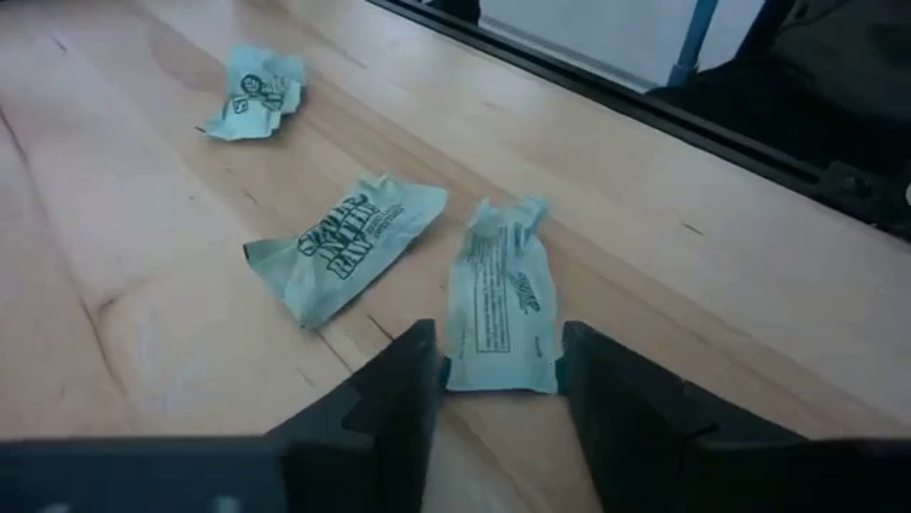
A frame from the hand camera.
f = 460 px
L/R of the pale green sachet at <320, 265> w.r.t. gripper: left
